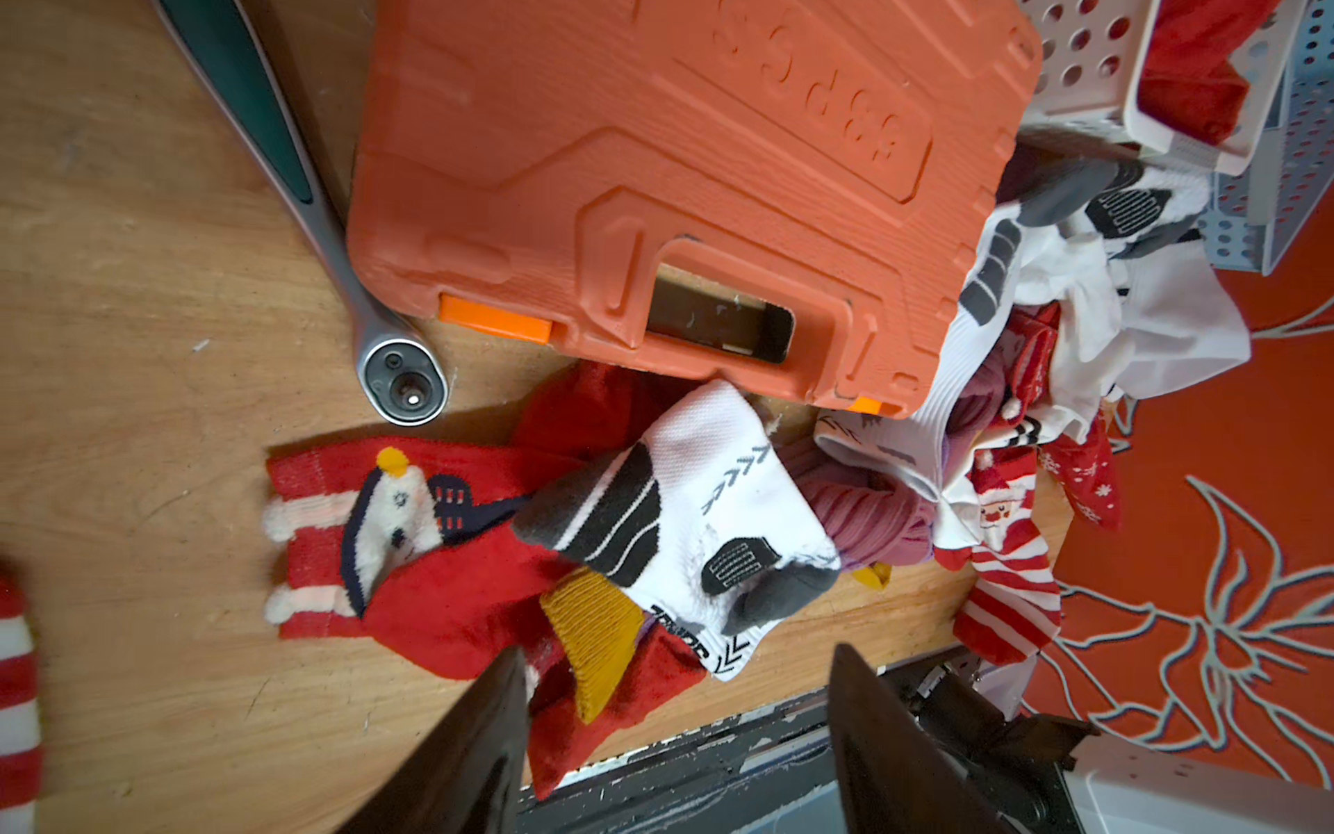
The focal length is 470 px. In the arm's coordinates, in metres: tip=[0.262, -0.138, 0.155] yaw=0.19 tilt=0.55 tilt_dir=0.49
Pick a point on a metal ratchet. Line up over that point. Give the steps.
Metal ratchet: pixel (400, 374)
Where the gripper would land: (529, 455)
Offset right in the image ≈ -0.040 m
Offset up in the image ≈ 0.035 m
Image right, in the arm's axes = (cos(yaw), sin(yaw)) = (cos(0.19), sin(0.19)) = (0.982, 0.189)
Image up, in the arm's axes = (-sin(yaw), cos(yaw)) = (-0.189, 0.982)
Move = offset right * image right + offset up * image up = -0.040 * (0.982, 0.189) + 0.035 * (-0.189, 0.982) = (-0.046, 0.027) m
Goal = tip + move = (0.262, -0.138) + (-0.046, 0.027) = (0.216, -0.111) m
Distance to move = sqrt((-0.046)^2 + 0.027^2) = 0.053 m
Lined up to begin with (within 0.02 m)? 0.053 >= 0.02, so no
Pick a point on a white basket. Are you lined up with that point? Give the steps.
White basket: pixel (1095, 33)
Where the gripper would land: (529, 455)
Offset right in the image ≈ 0.281 m
Offset up in the image ≈ 0.168 m
Image right, in the arm's axes = (cos(yaw), sin(yaw)) = (cos(0.19), sin(0.19)) = (0.982, 0.189)
Image up, in the arm's axes = (-sin(yaw), cos(yaw)) = (-0.189, 0.982)
Move = offset right * image right + offset up * image up = 0.281 * (0.982, 0.189) + 0.168 * (-0.189, 0.982) = (0.244, 0.218) m
Goal = tip + move = (0.262, -0.138) + (0.244, 0.218) = (0.506, 0.080) m
Distance to move = sqrt(0.244^2 + 0.218^2) = 0.327 m
Lined up (within 0.02 m)? 0.327 >= 0.02, so no
